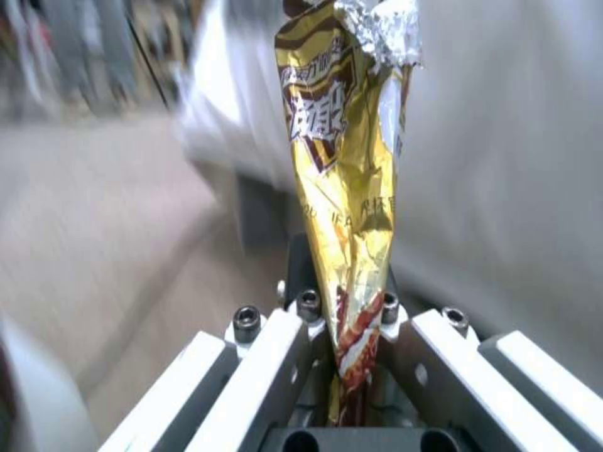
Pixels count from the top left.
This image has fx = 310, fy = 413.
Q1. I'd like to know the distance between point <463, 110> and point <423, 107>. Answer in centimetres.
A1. Straight line: 3.6 cm.

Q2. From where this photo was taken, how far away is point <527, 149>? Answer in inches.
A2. I'd estimate 8.1 in.

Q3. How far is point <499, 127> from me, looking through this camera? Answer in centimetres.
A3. 21.8 cm from the camera.

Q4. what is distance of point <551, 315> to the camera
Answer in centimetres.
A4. Somewhere near 24.1 cm.

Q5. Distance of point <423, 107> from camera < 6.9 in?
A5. No.

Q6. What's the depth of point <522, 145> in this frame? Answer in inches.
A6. Point <522, 145> sits about 8.2 in away.

